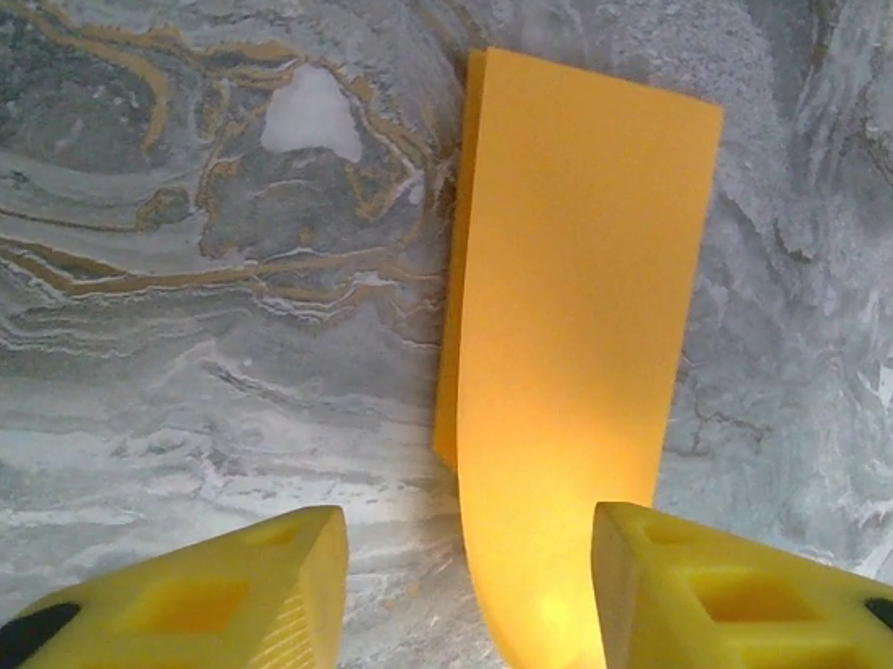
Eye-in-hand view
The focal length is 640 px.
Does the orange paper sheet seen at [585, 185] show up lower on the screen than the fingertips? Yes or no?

No.

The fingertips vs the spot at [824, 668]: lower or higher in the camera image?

The fingertips are higher in the camera image.

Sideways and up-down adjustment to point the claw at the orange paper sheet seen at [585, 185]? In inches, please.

Move the gripper 1.2 inches to the right and 1.0 inches up.

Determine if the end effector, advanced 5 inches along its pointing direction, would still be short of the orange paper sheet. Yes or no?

No

